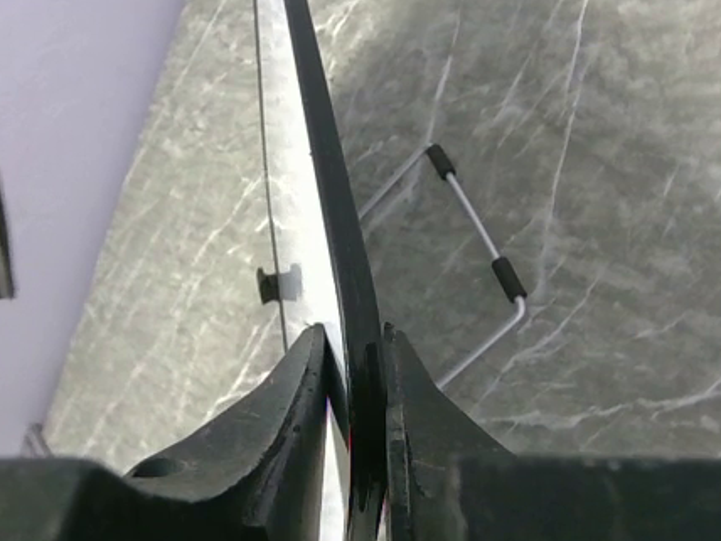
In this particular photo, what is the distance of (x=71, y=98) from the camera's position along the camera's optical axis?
2.527ft

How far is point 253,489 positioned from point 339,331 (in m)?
0.07

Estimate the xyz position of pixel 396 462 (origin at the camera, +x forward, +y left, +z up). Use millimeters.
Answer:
(80, -4, -23)

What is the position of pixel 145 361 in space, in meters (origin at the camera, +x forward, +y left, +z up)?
(0.681, 0.218, -0.092)

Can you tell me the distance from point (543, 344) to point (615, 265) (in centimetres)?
5.8

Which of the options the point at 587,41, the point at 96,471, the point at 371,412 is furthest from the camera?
the point at 587,41

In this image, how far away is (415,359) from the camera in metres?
0.12

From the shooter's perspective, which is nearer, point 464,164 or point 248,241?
point 464,164

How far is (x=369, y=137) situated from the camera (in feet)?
1.62

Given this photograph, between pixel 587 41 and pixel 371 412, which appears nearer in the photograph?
pixel 371 412

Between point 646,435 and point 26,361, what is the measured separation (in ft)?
2.50

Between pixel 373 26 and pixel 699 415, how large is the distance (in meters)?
0.37

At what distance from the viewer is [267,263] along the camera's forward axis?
0.56 metres

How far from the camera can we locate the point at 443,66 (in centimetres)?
45.0

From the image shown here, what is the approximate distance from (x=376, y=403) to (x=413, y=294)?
301 mm

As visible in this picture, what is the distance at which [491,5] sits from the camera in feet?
1.41

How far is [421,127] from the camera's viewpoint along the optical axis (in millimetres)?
454

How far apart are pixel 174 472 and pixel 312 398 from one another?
37 mm

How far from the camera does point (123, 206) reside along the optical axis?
2.609ft

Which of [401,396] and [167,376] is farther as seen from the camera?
[167,376]

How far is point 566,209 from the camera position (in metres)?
0.36

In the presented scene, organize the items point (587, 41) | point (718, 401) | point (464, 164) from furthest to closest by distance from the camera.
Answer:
1. point (464, 164)
2. point (587, 41)
3. point (718, 401)

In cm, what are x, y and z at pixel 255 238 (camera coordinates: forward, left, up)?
(57.8, 9.1, 2.8)
